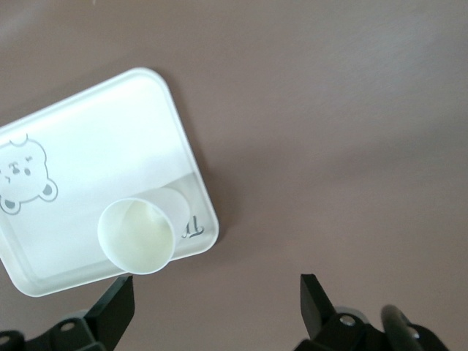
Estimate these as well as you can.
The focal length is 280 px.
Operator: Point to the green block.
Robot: Not in frame
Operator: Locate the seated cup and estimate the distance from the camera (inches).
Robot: (140,234), 13 in
